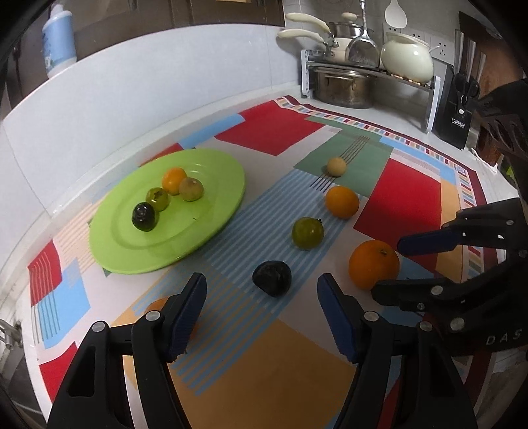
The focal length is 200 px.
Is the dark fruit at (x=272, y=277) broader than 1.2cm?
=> Yes
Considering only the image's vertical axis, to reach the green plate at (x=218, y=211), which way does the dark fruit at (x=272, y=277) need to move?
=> Up
